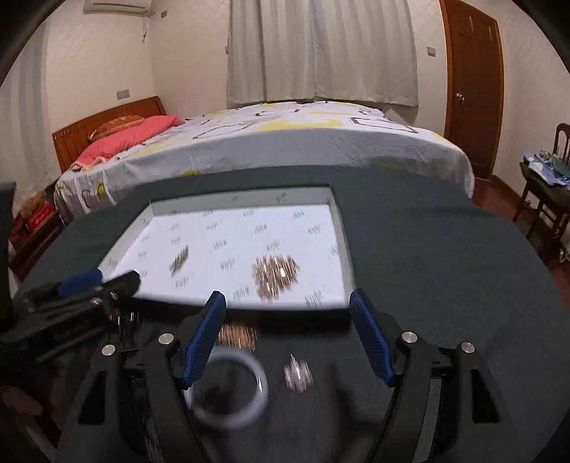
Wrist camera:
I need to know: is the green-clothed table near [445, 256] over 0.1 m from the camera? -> Yes
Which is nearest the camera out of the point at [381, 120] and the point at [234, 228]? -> The point at [234, 228]
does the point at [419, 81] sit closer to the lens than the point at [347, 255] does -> No
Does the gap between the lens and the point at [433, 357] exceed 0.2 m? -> No
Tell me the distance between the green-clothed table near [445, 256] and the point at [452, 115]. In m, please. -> 2.121 m
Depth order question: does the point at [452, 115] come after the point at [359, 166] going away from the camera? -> Yes
